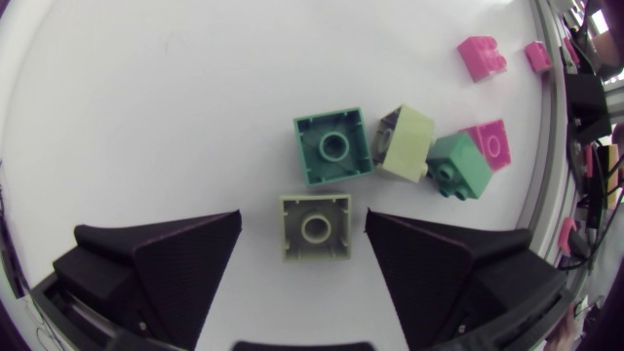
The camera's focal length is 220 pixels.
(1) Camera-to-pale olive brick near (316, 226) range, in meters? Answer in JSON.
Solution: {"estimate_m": 0.101}
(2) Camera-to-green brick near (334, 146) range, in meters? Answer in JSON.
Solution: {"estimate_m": 0.102}
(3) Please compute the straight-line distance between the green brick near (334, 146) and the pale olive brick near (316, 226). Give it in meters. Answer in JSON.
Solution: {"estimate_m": 0.039}
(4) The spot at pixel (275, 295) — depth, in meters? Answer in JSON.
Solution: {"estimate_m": 0.115}
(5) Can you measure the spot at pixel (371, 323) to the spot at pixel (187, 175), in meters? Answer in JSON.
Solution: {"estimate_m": 0.154}
